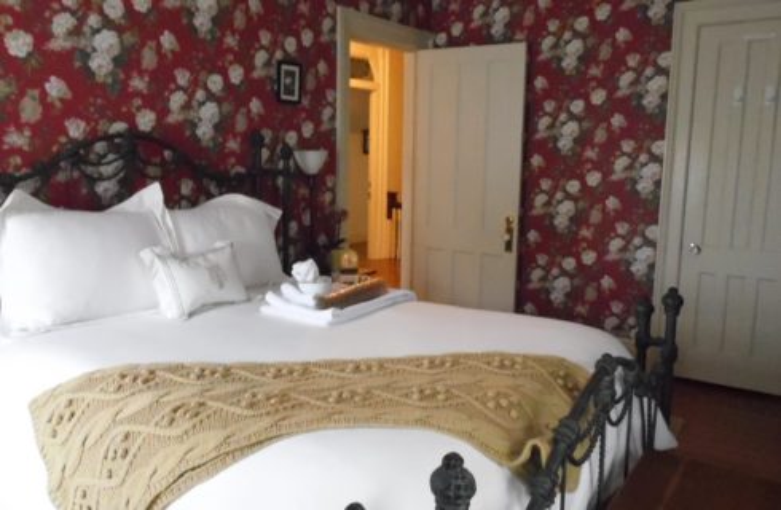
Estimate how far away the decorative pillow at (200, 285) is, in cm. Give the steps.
Opposite edges: (153, 287), (236, 262)
Real span ≈ 31.7 cm
Span in pixels = √((236 − 153)² + (287 − 262)²) = 87 px
Focal length ≈ 690 px
Distance from the camera = focal length × real span ÷ span in pixels = 690 × 31.7 ÷ 87 = 251.4 cm
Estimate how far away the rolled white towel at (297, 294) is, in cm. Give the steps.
Opposite edges: (280, 286), (315, 306)
Real span ≈ 15.2 cm
Span in pixels = √((315 − 280)² + (306 − 286)²) = 40 px
Distance from the camera = focal length × real span ÷ span in pixels = 690 × 15.2 ÷ 40 = 262.2 cm
